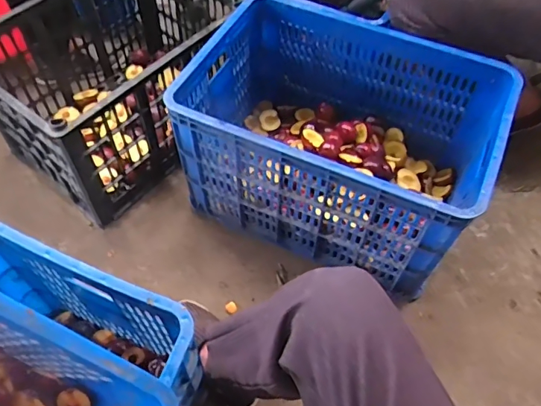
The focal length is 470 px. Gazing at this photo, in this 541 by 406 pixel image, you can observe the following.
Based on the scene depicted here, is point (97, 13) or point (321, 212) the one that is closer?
point (321, 212)

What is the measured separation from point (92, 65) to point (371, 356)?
1038mm

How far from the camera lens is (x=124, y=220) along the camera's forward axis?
1037 mm

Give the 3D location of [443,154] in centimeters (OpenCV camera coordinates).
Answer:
(38.8, -10.7, 106.1)

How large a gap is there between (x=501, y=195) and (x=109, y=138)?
852 mm

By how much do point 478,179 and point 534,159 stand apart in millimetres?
471

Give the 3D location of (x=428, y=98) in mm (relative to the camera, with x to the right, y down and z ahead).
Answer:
(326, -214, 986)

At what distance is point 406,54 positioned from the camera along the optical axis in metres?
0.93

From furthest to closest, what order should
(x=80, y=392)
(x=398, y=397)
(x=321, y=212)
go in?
(x=321, y=212), (x=80, y=392), (x=398, y=397)

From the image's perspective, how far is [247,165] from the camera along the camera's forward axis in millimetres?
831

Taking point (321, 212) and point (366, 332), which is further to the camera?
point (321, 212)

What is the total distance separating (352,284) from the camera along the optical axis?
0.46 meters

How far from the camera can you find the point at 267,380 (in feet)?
1.76

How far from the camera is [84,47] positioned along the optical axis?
1.13 metres

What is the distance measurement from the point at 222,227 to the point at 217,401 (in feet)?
1.22

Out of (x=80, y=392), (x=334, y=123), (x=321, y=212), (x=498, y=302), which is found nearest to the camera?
(x=80, y=392)

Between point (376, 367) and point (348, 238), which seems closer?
point (376, 367)

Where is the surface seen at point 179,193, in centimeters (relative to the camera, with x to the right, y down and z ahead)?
(-20.8, -2.1, 107.9)

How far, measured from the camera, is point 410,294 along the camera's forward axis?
2.966ft

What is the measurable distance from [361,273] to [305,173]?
1.112 feet

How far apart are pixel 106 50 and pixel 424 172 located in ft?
2.68

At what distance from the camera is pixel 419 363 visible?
1.417 ft

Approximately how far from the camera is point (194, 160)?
888mm
